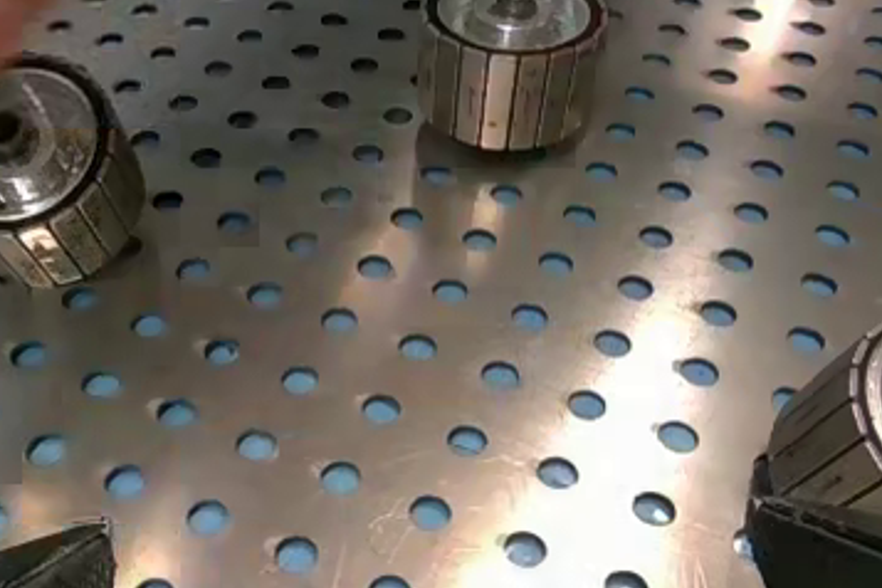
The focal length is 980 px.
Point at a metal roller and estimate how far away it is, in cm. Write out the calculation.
Pixel: (512, 40)
Opposite edges: (420, 49), (594, 69)
Span in pixels = √((594 − 420)² + (69 − 49)²) = 175 px
True span ≈ 3.9 cm
Distance = focal length × true span ÷ span in pixels = 980 × 3.9 ÷ 175 = 21.8 cm
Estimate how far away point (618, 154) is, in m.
0.225
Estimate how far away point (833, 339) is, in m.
0.192
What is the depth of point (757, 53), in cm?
24.9
